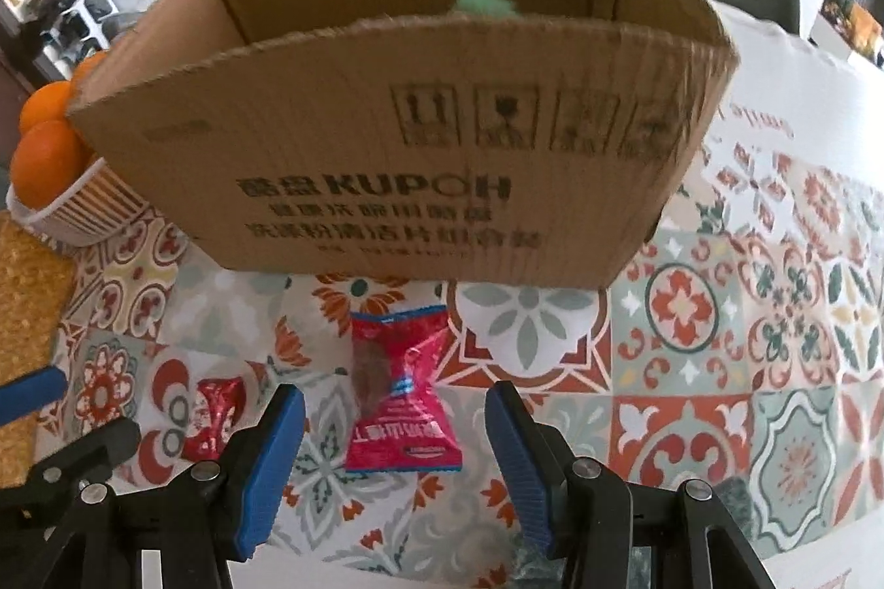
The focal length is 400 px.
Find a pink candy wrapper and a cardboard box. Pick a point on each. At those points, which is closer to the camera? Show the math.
Pink candy wrapper: at (404, 431), depth ~ 16.8 cm
Cardboard box: at (302, 107), depth ~ 10.8 cm
Comparison: 10.8 < 16.8
Answer: cardboard box
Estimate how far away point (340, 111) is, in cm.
10.9
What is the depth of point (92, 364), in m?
0.245
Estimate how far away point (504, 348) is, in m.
0.195
